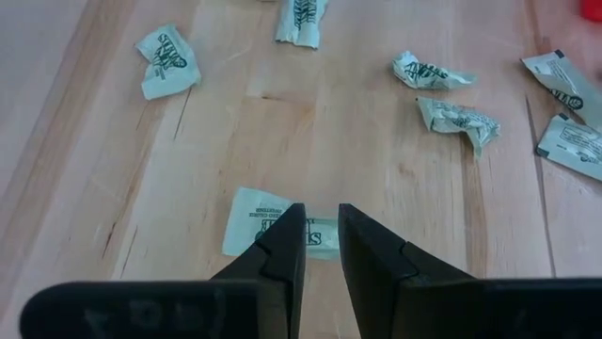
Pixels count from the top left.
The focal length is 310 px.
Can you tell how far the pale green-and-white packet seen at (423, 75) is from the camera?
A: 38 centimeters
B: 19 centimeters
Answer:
B: 19 centimeters
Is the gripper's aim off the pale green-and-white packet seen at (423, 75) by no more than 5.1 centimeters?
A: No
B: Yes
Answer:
A: No
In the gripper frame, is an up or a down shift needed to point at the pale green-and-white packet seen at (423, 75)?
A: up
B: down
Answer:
A: up
